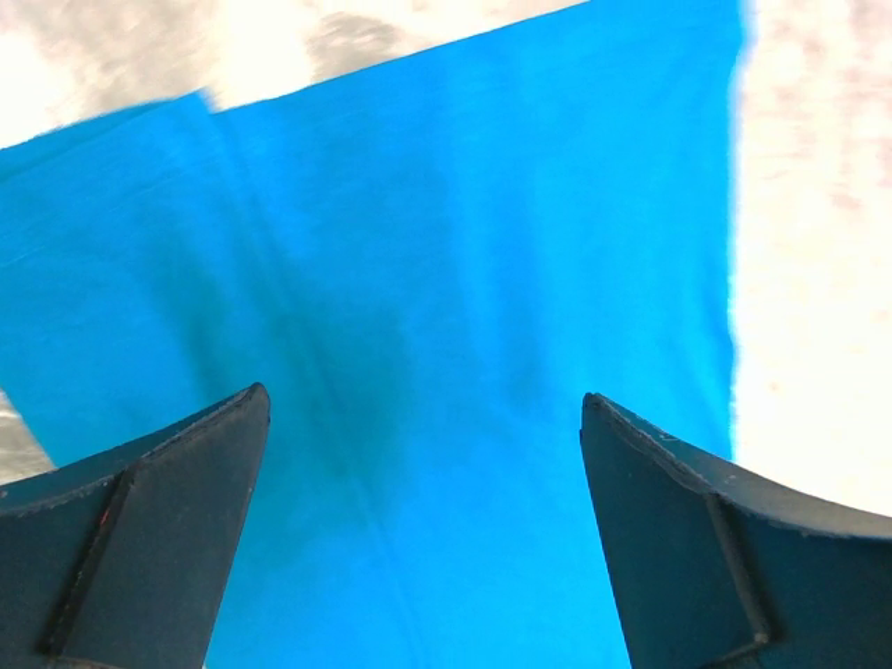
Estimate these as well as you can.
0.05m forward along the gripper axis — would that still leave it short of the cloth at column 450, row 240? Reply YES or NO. YES
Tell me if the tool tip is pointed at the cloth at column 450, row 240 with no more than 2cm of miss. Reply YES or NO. NO
